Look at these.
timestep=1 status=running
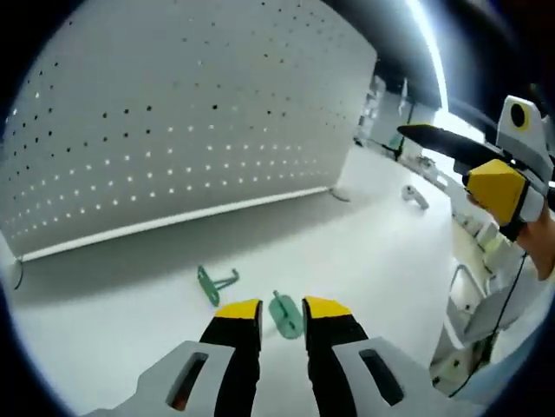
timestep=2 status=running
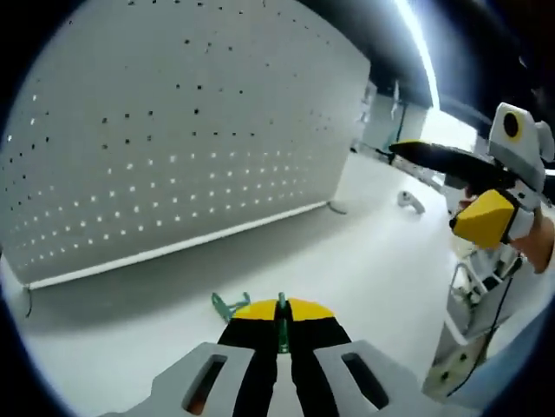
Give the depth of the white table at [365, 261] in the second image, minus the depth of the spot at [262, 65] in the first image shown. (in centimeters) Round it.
11 cm
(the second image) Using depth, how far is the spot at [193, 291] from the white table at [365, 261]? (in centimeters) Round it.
about 27 cm
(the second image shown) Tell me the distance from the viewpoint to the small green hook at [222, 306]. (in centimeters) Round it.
about 16 cm
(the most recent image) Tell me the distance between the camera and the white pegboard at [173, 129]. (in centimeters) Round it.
about 15 cm
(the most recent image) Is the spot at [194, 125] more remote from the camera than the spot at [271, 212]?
no
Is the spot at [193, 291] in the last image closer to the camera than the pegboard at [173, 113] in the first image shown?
no
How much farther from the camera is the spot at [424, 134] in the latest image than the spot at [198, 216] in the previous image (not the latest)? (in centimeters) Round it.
314 cm
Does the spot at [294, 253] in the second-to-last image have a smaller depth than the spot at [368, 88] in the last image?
yes
